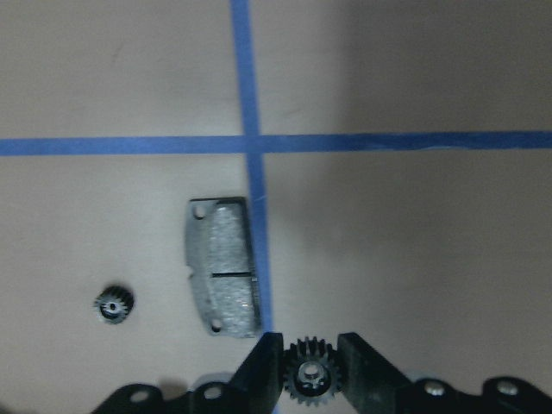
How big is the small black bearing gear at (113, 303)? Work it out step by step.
Actual size ≈ 2.1 cm
Opposite edges: (102, 292), (126, 316)
Size in the image = sqrt((126 - 102)^2 + (316 - 292)^2) = 34 px
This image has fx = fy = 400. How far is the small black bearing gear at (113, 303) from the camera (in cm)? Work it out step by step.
Distance = focal length * actual size / size in the image = 400 * 2.1 / 34 = 24.7 cm
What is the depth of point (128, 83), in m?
0.218
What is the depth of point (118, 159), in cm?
22.9
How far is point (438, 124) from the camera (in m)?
0.218
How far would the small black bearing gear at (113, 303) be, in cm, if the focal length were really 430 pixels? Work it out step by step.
Distance = focal length * actual size / size in the image = 430 * 2.1 / 34 = 26.6 cm
